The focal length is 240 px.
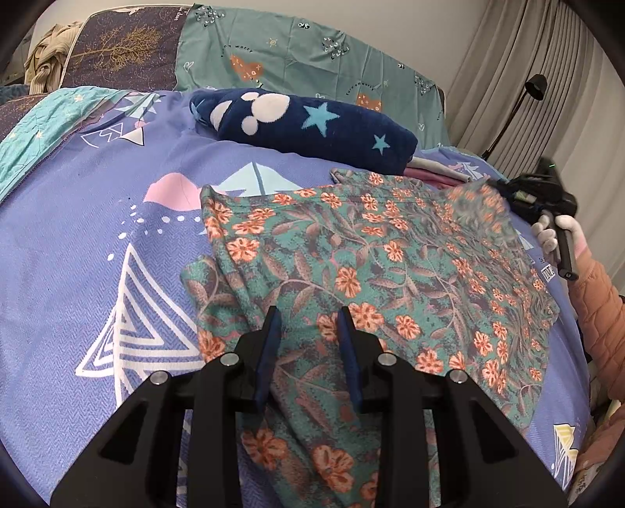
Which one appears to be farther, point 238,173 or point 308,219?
point 238,173

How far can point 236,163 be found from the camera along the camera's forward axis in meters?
0.230

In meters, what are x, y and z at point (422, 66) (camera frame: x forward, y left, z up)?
(1.063, -0.727, 1.197)

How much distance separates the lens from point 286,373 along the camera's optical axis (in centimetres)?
9.0

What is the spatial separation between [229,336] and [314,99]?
354 millimetres

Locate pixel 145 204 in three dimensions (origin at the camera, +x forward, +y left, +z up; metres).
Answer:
(0.143, 0.118, 0.035)

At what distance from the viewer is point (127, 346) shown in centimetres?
8.0

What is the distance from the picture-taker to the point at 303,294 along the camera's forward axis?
122 mm

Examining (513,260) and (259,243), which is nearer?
(259,243)

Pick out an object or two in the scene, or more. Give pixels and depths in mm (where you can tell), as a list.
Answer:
- navy blanket (313, 121): 304 mm
- bed (78, 235)
- teal sheet (313, 51): 748 mm
- floral garment (352, 274): 143 mm

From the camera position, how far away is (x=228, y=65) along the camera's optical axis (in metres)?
0.654

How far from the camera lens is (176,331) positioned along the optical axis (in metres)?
0.101

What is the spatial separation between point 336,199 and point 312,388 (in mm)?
156

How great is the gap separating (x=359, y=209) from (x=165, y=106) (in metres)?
0.480

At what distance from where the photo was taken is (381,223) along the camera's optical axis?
197 mm

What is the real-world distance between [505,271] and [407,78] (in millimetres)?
1244

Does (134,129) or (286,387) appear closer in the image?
(286,387)

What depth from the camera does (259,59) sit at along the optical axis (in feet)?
2.276
